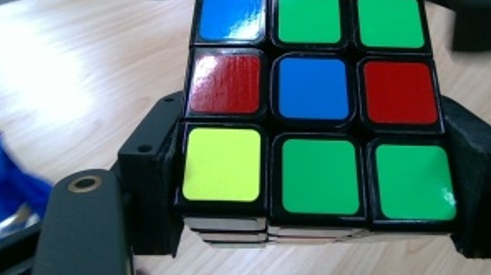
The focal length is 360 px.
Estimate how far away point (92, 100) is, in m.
0.29
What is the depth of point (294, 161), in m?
0.08
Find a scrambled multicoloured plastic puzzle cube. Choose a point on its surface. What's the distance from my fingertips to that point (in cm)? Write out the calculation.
Where the fingertips would meet: at (297, 115), depth ≈ 11.2 cm
Scrambled multicoloured plastic puzzle cube: at (315, 161), depth ≈ 7.7 cm
Ahead = object depth - fingertip depth = 7.7 - 11.2 = -3.5 cm
Right of the fingertips ≈ 0.1 cm
Down from the fingertips ≈ 0.9 cm
Total distance = sqrt(ahead^2 + right^2 + down^2) = sqrt((-3.5)^2 + 0.1^2 + 0.9^2) = 3.6 cm
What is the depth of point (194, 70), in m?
0.09
